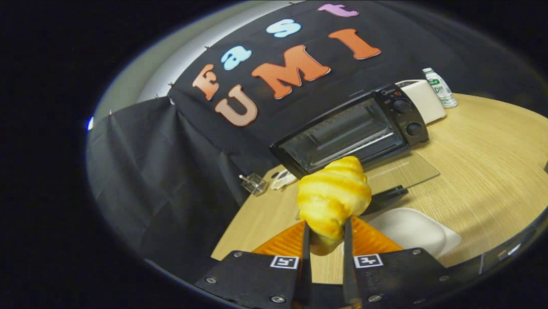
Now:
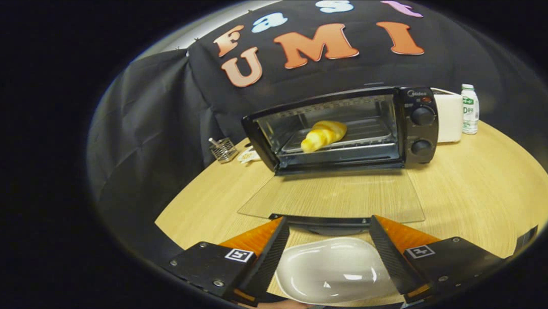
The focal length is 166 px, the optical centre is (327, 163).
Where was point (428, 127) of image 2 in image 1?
[410, 112]
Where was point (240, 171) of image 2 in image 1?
[278, 197]
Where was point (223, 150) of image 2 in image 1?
[254, 184]
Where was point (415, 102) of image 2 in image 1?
[391, 98]
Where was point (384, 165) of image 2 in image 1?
[394, 151]
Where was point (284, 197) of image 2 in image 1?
hidden
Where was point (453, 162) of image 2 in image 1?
[448, 132]
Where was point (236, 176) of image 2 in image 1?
[276, 202]
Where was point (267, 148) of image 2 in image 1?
[298, 167]
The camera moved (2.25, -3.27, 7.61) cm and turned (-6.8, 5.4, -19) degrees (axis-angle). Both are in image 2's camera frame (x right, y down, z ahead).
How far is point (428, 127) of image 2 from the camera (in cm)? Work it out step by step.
In image 1: (410, 112)
Lens distortion: too large to triangulate
Depth ≈ 22.8 cm
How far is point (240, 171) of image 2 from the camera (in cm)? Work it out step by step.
In image 1: (278, 197)
Lens distortion: too large to triangulate
Depth ≈ 52.1 cm
